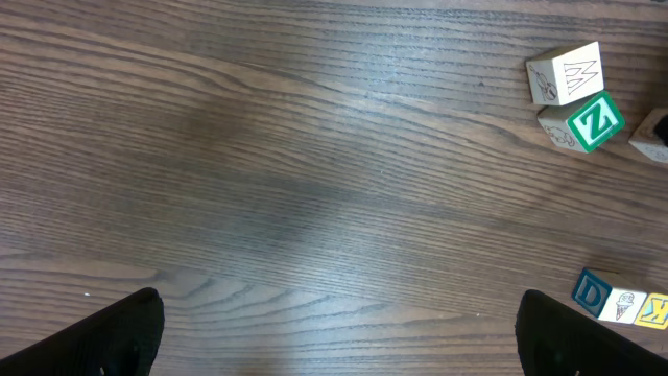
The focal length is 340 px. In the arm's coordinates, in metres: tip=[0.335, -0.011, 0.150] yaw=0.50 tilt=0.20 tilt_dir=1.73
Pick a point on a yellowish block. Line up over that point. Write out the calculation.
Yellowish block: pixel (652, 314)
Going straight down, the gripper lands at: (319, 177)
Error right in the image ≈ 0.261 m
Error up in the image ≈ -0.105 m
Image right, in the arm's axes = (cos(yaw), sin(yaw)) = (cos(0.50), sin(0.50)) = (0.878, 0.479)
Image up, in the arm's axes = (-sin(yaw), cos(yaw)) = (-0.479, 0.878)
Move = error right × image right + error up × image up = 0.261 × (0.878, 0.479) + (-0.105) × (-0.479, 0.878) = (0.279, 0.033) m
Target = tip + move = (0.335, -0.011) + (0.279, 0.033) = (0.614, 0.022) m
Distance to move = √(0.279² + 0.033²) = 0.281 m
Lined up to begin with (within 0.02 m)? 0.281 ≥ 0.02, so no
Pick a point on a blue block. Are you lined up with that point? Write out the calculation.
Blue block: pixel (592, 290)
Going straight down, the gripper lands at: (319, 177)
Error right in the image ≈ 0.220 m
Error up in the image ≈ -0.091 m
Image right, in the arm's axes = (cos(yaw), sin(yaw)) = (cos(0.50), sin(0.50)) = (0.878, 0.479)
Image up, in the arm's axes = (-sin(yaw), cos(yaw)) = (-0.479, 0.878)
Move = error right × image right + error up × image up = 0.220 × (0.878, 0.479) + (-0.091) × (-0.479, 0.878) = (0.237, 0.025) m
Target = tip + move = (0.335, -0.011) + (0.237, 0.025) = (0.572, 0.014) m
Distance to move = √(0.237² + 0.025²) = 0.238 m
Lined up (within 0.02 m)? 0.238 ≥ 0.02, so no
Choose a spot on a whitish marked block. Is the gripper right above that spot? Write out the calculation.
Whitish marked block: pixel (565, 71)
Going straight down, the gripper lands at: (319, 177)
Error right in the image ≈ 0.150 m
Error up in the image ≈ 0.074 m
Image right, in the arm's axes = (cos(yaw), sin(yaw)) = (cos(0.50), sin(0.50)) = (0.878, 0.479)
Image up, in the arm's axes = (-sin(yaw), cos(yaw)) = (-0.479, 0.878)
Move = error right × image right + error up × image up = 0.150 × (0.878, 0.479) + 0.074 × (-0.479, 0.878) = (0.096, 0.137) m
Target = tip + move = (0.335, -0.011) + (0.096, 0.137) = (0.431, 0.126) m
Distance to move = √(0.096² + 0.137²) = 0.167 m
Lined up (within 0.02 m)? 0.167 ≥ 0.02, so no
